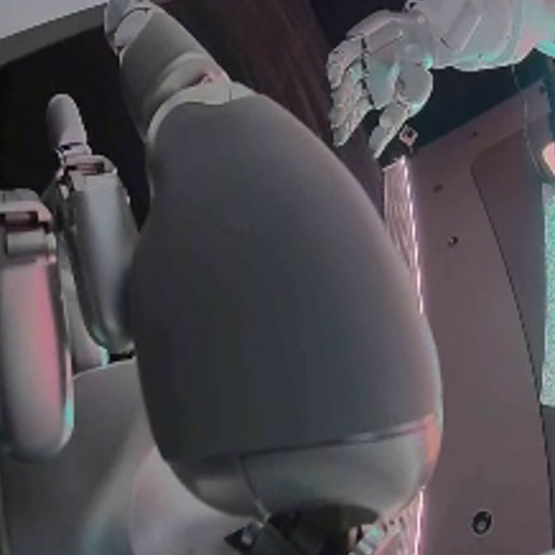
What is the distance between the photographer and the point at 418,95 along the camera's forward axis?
0.356 m

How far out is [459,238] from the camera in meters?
2.156

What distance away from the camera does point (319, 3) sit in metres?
2.201

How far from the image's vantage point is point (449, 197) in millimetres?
2295

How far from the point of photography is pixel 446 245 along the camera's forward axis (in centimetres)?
220.8

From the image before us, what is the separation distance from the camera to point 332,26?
88.88 inches

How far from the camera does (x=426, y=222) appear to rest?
2.366 metres
